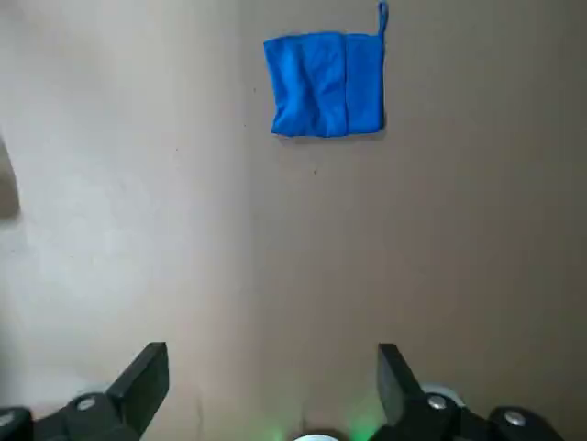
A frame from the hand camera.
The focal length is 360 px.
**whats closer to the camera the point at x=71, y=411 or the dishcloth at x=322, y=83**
the point at x=71, y=411

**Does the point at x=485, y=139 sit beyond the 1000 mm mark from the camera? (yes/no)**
no

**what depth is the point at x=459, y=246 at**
~598 mm

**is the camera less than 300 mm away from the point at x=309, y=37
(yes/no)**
no

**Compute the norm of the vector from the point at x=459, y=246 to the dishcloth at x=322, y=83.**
~350 mm

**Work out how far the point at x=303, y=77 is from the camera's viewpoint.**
~528 mm

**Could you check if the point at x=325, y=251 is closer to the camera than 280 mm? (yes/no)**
no

